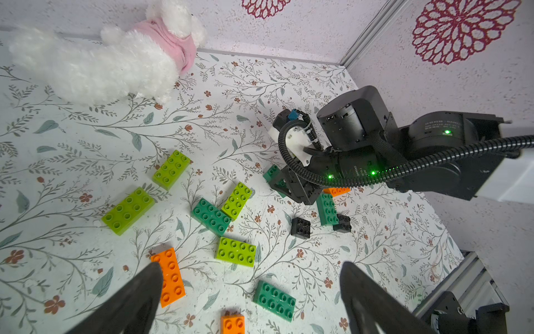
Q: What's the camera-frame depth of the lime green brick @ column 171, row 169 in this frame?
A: 0.325 m
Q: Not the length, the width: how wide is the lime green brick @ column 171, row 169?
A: 0.034 m
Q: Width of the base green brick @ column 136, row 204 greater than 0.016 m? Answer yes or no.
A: yes
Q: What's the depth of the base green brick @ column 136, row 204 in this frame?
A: 0.284 m
